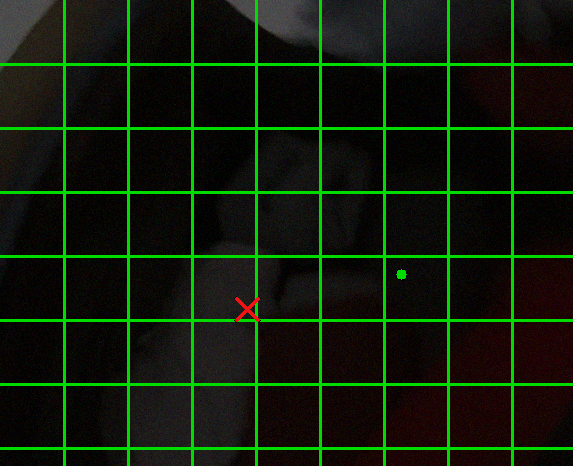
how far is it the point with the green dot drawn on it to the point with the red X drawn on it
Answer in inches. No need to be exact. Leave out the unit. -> 3
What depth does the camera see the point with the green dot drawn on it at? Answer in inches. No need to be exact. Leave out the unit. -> 9
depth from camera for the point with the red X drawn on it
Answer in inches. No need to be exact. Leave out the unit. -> 9
